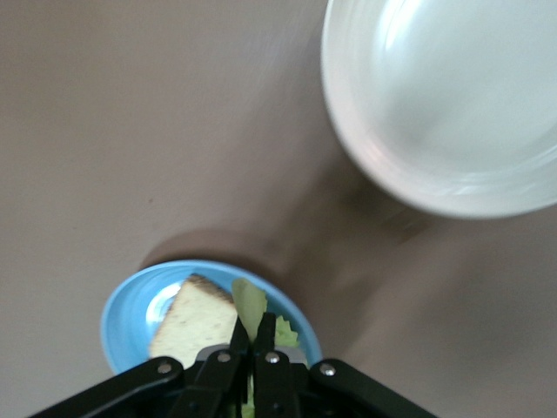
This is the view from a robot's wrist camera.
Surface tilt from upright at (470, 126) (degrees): 87
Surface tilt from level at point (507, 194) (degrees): 31
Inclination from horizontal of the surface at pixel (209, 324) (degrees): 10
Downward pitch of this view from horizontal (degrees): 67
